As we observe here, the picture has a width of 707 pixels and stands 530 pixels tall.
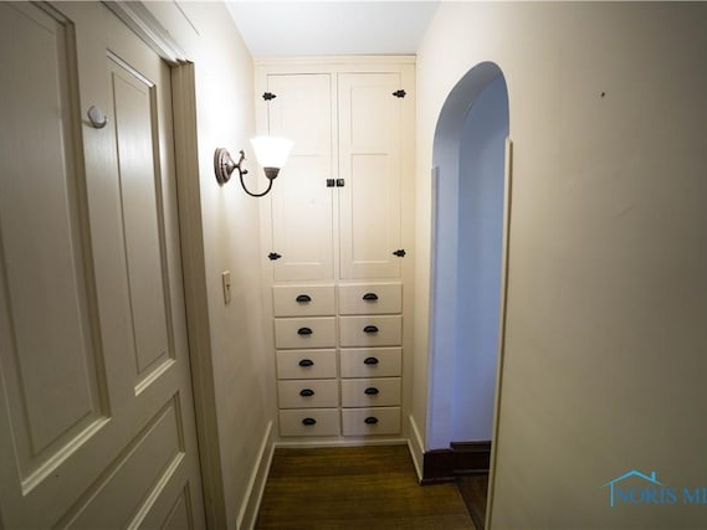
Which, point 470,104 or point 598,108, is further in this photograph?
point 470,104

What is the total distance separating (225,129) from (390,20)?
950mm

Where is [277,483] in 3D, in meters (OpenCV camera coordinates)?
(-0.44, 1.25, 1.66)

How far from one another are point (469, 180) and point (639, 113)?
3.71ft

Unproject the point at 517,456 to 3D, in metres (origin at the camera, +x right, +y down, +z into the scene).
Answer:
(0.44, 0.52, 0.81)

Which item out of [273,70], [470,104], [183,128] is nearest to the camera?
[183,128]

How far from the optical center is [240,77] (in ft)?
4.58

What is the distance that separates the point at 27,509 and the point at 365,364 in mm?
1549

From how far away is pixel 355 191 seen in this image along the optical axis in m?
1.73

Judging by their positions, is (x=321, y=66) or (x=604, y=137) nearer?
(x=604, y=137)

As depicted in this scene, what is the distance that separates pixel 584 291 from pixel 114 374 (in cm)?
100

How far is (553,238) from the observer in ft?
2.12

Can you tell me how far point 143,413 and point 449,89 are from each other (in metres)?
1.52

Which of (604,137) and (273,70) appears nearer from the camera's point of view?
(604,137)

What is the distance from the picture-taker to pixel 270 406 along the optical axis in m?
1.87

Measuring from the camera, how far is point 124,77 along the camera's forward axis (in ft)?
2.25

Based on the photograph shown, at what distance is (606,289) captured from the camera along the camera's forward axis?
0.52 meters

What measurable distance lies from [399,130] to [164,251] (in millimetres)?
1421

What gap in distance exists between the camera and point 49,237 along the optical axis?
0.50m

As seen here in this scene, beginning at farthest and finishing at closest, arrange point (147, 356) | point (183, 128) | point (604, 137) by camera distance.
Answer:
point (183, 128) > point (147, 356) > point (604, 137)

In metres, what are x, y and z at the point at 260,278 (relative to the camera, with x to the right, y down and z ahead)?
(-0.57, 0.08, 1.74)

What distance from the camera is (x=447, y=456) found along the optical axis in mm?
1662

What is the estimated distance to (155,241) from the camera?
0.80 metres
